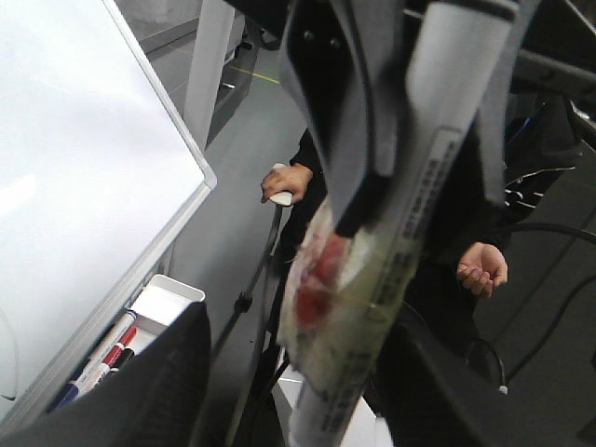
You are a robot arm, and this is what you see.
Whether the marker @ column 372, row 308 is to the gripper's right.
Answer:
yes
